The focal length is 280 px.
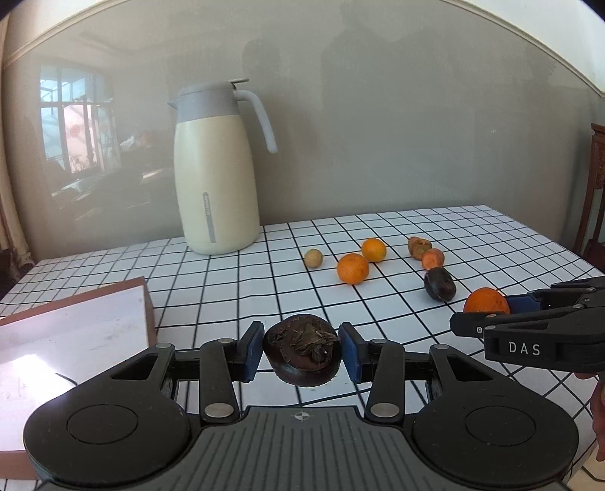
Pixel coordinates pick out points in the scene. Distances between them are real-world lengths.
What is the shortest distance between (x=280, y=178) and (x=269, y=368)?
396 mm

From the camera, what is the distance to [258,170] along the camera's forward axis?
52.2 cm

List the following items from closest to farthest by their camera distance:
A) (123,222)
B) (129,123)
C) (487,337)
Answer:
(487,337), (129,123), (123,222)

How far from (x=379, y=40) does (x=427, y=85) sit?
147 mm

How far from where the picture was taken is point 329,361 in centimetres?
12.5

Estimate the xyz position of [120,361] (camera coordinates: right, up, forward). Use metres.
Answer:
(-0.184, -0.102, 0.229)

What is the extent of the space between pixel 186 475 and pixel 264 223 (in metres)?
0.547

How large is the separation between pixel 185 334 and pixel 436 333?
260 mm

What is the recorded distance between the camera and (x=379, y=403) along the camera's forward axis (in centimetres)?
6.3

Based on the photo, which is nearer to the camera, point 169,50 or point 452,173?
point 169,50

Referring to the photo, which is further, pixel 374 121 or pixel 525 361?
pixel 374 121

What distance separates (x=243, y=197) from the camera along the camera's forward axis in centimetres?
42.2

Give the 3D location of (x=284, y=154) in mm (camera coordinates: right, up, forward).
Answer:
(-33, 203, 517)

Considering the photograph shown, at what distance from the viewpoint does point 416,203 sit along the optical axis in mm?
609

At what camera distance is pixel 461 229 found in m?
0.489

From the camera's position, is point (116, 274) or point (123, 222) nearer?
point (116, 274)

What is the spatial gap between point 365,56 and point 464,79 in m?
0.263

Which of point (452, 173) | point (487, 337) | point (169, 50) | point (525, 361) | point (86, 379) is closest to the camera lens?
point (525, 361)

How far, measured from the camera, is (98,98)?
0.386m

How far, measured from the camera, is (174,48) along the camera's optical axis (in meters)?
0.381

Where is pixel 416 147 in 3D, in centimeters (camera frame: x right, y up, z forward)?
(25.0, 24.8, 55.1)

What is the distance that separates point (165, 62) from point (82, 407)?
57.4 centimetres

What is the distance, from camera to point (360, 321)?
28.5 centimetres
